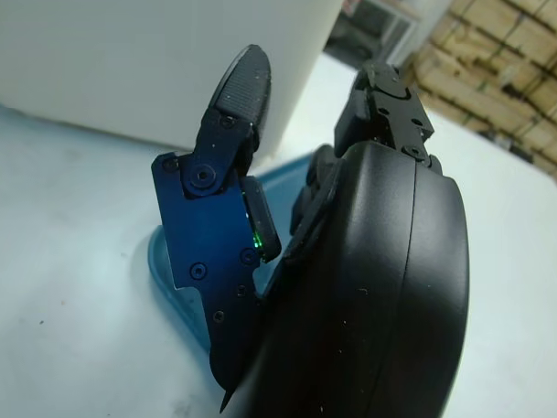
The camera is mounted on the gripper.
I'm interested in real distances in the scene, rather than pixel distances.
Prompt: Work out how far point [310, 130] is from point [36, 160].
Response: 24.0 centimetres

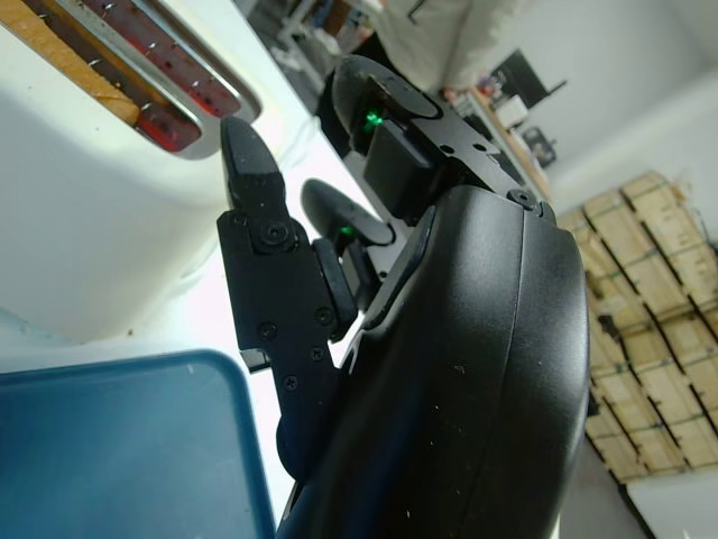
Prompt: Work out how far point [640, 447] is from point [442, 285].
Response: 324.7 centimetres

